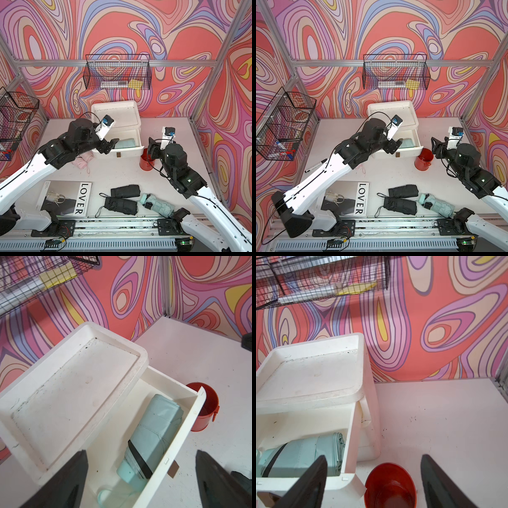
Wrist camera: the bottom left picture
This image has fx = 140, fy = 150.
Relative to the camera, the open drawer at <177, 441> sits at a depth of 21.0 cm.
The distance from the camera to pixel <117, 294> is 57.6 cm.
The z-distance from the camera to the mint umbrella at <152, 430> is 25.4 cm.
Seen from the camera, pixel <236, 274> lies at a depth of 45.5 cm.
